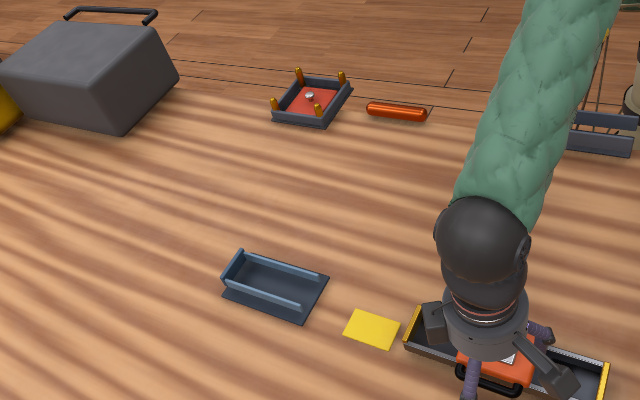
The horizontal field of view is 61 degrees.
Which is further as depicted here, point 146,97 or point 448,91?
point 448,91

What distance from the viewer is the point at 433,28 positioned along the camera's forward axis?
2721 mm

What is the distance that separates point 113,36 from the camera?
131.3 cm

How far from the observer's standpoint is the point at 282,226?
3.209 ft

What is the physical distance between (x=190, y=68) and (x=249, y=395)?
2.561m

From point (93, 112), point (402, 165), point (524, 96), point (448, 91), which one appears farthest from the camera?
point (448, 91)

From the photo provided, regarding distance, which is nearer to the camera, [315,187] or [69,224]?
[315,187]

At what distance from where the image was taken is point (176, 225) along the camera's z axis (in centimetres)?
104.8

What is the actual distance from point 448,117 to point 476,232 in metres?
1.888

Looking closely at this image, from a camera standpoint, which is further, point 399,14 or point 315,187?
point 399,14

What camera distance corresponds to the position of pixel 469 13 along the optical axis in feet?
8.967

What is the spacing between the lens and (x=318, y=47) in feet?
9.400

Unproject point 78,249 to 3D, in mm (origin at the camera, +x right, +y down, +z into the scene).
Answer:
(-471, 97, 1070)

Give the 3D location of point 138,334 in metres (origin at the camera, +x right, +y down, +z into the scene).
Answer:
(-0.296, 0.219, 0.894)

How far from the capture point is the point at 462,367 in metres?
0.666

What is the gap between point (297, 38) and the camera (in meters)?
2.981

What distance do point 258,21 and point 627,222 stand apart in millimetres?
2769

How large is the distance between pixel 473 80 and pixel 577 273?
1735mm

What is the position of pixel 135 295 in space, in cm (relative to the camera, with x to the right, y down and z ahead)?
(-32.0, 16.6, 95.3)

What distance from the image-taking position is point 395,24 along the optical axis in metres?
2.833

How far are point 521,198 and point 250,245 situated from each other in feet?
1.974

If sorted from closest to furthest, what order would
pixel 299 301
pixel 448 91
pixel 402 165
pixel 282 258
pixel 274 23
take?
pixel 299 301 → pixel 282 258 → pixel 402 165 → pixel 448 91 → pixel 274 23

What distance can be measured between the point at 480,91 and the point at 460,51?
0.324 meters
